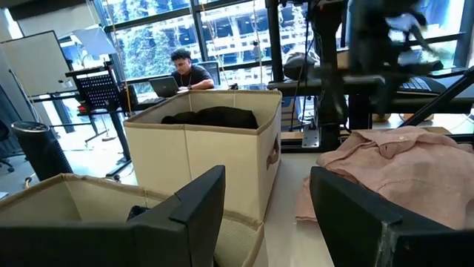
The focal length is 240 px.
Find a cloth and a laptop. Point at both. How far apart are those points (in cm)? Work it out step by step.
Cloth: at (410, 164), depth ≈ 43.9 cm
Laptop: at (164, 84), depth ≈ 262.2 cm
Difference in the image plane ≈ 129.3 cm
Depth difference = 262.2 - 43.9 = 218.3 cm
Total distance = sqrt(difference in the image plane^2 + depth difference^2) = sqrt(129.3^2 + 218.3^2) = 253.7 cm
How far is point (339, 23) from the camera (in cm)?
61.5
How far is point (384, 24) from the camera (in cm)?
35.1
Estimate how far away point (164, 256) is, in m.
0.05
